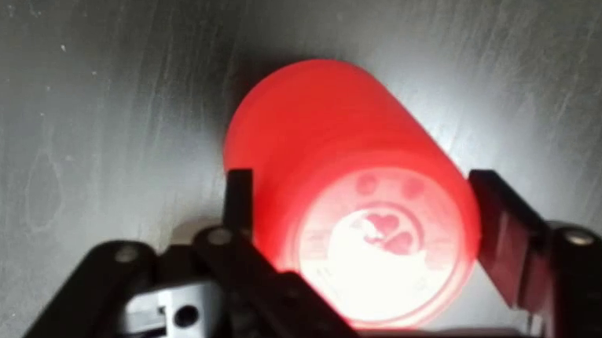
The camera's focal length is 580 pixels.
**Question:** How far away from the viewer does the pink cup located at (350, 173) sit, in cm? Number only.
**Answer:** 14.4

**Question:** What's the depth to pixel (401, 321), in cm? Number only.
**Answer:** 15.6

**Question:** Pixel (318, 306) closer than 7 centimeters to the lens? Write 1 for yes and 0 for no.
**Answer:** 0

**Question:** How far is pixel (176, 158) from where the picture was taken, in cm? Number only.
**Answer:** 22.1

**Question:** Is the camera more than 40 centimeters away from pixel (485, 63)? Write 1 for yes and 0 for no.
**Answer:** 0

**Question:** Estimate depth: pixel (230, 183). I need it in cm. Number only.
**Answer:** 14.9

